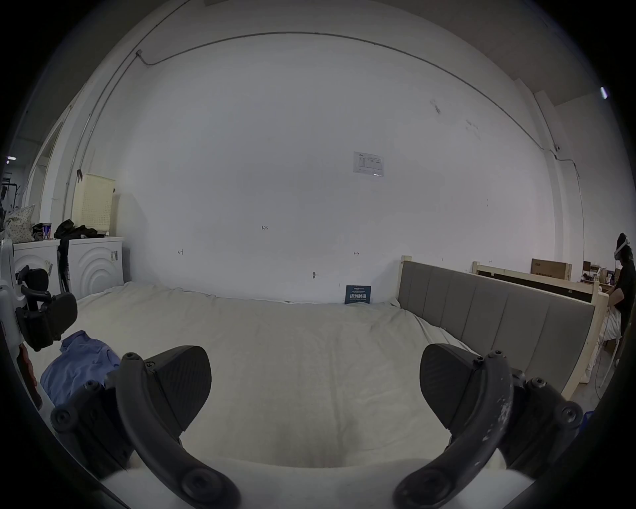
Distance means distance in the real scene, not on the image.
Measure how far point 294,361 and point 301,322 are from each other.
Approx. 12.5 in.
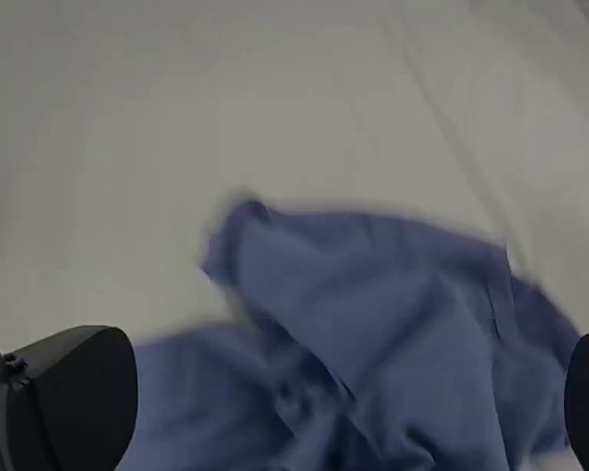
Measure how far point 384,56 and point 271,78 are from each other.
Approx. 6.4 in.
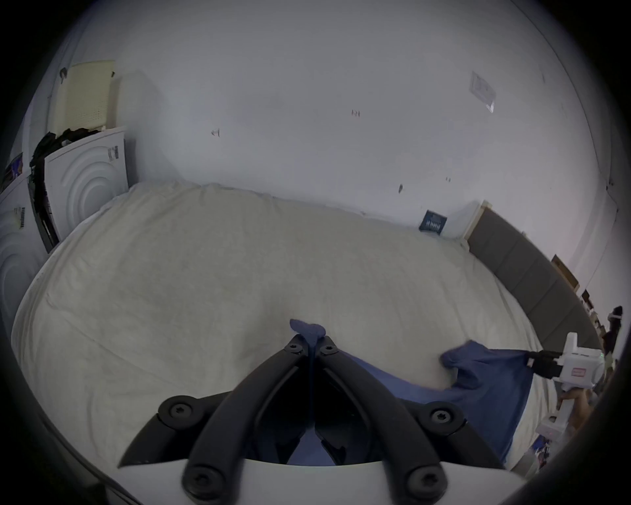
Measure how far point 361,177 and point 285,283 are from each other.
Approx. 27.5 in.
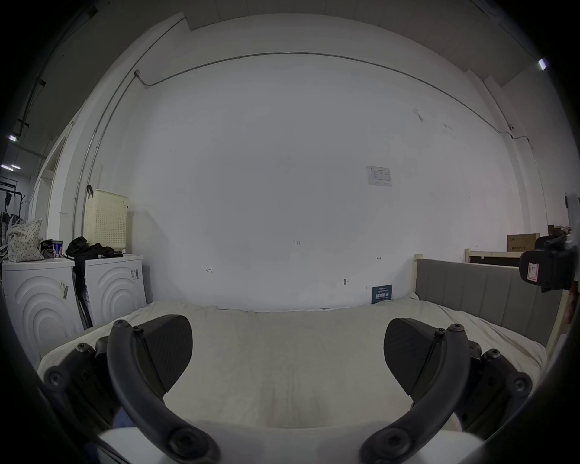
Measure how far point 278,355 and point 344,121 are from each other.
Approx. 66.0 in.
